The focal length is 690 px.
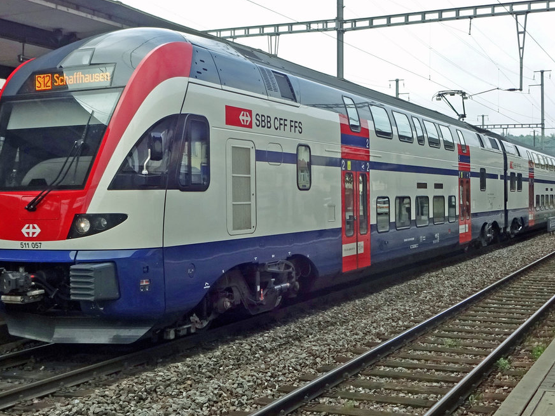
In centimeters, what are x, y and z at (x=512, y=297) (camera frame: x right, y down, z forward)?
(419, 160, 1223)

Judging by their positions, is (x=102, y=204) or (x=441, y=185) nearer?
(x=102, y=204)

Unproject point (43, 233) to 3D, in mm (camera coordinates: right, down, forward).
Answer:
(-2414, 263, 7179)

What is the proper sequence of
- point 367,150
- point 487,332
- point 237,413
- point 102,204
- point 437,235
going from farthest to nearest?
point 437,235 → point 367,150 → point 487,332 → point 102,204 → point 237,413

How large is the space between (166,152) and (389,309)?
506 centimetres

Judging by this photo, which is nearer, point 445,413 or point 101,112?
point 445,413

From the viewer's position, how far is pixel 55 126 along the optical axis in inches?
294

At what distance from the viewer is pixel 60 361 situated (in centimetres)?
772

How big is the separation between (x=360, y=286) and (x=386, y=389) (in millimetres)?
6132

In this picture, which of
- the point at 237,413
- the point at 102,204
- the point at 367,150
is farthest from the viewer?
the point at 367,150

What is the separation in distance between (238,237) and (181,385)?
2249mm

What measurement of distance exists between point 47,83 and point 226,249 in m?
2.74

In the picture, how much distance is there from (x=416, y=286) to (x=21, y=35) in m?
8.32

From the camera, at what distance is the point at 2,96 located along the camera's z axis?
26.3ft

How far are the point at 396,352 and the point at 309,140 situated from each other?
138 inches

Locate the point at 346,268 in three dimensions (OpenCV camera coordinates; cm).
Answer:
(114, 100, 1131)

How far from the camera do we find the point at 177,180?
7.39 meters

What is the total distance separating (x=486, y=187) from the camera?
19.6 meters

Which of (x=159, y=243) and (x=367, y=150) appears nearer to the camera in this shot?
(x=159, y=243)

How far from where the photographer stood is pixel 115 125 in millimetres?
7047

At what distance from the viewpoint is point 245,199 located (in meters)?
8.60

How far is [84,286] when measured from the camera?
681cm

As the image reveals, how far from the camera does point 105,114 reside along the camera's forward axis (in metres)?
7.15
